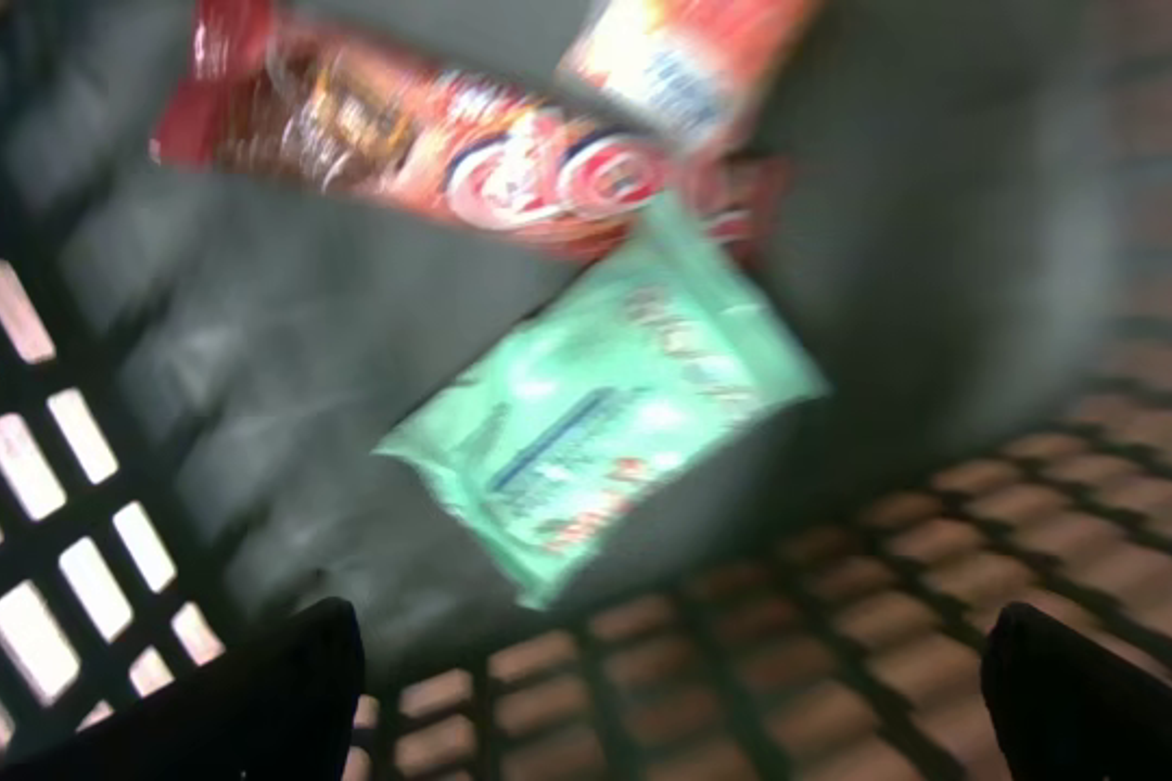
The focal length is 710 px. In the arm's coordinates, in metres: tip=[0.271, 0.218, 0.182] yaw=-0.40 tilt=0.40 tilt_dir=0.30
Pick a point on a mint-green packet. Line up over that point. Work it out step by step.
Mint-green packet: pixel (600, 402)
Where the gripper would land: (533, 415)
Offset right in the picture ≈ 0.021 m
Offset up in the picture ≈ 0.004 m
Picture right, in the arm's axes = (cos(yaw), sin(yaw)) = (cos(-0.40), sin(-0.40)) = (0.921, -0.389)
Picture up, in the arm's axes = (-sin(yaw), cos(yaw)) = (0.389, 0.921)
Move = offset right · picture right + offset up · picture up = 0.021 · (0.921, -0.389) + 0.004 · (0.389, 0.921) = (0.021, -0.004) m
Target = tip + move = (0.271, 0.218) + (0.021, -0.004) = (0.292, 0.214) m
Length of the move = √(0.021² + (-0.004)²) = 0.021 m
Already lined up (within 0.02 m)? 0.021 ≥ 0.02, so no
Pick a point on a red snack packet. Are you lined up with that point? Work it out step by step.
Red snack packet: pixel (404, 131)
Where the gripper would land: (533, 415)
Offset right in the picture ≈ -0.033 m
Offset up in the picture ≈ 0.085 m
Picture right, in the arm's axes = (cos(yaw), sin(yaw)) = (cos(-0.40), sin(-0.40)) = (0.921, -0.389)
Picture up, in the arm's axes = (-sin(yaw), cos(yaw)) = (0.389, 0.921)
Move = offset right · picture right + offset up · picture up = -0.033 · (0.921, -0.389) + 0.085 · (0.389, 0.921) = (0.003, 0.091) m
Target = tip + move = (0.271, 0.218) + (0.003, 0.091) = (0.274, 0.309) m
Length of the move = √(0.003² + 0.091²) = 0.091 m
Lined up (within 0.02 m)? 0.091 ≥ 0.02, so no
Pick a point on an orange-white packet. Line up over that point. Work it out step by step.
Orange-white packet: pixel (686, 55)
Where the gripper would land: (533, 415)
Offset right in the picture ≈ 0.052 m
Offset up in the picture ≈ 0.111 m
Picture right, in the arm's axes = (cos(yaw), sin(yaw)) = (cos(-0.40), sin(-0.40)) = (0.921, -0.389)
Picture up, in the arm's axes = (-sin(yaw), cos(yaw)) = (0.389, 0.921)
Move = offset right · picture right + offset up · picture up = 0.052 · (0.921, -0.389) + 0.111 · (0.389, 0.921) = (0.091, 0.082) m
Target = tip + move = (0.271, 0.218) + (0.091, 0.082) = (0.362, 0.300) m
Length of the move = √(0.091² + 0.082²) = 0.122 m
Already lined up (within 0.02 m)? 0.122 ≥ 0.02, so no
